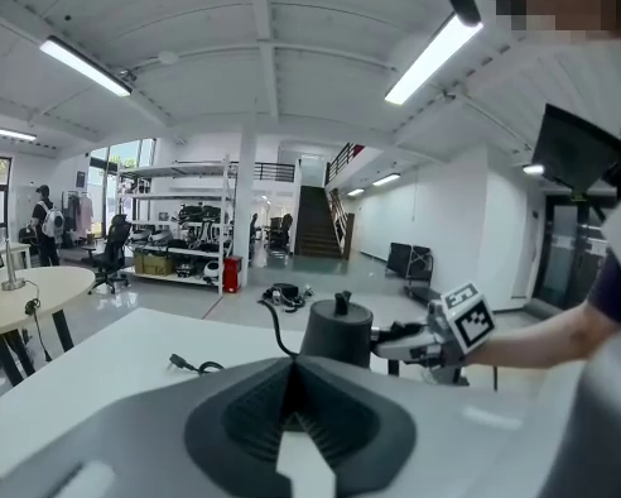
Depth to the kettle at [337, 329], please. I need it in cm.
around 24 cm
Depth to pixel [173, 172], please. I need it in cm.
around 249 cm
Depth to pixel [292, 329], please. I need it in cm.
around 189 cm
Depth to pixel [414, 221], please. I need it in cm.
around 422 cm
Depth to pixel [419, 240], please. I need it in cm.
around 402 cm
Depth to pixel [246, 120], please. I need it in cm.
around 268 cm
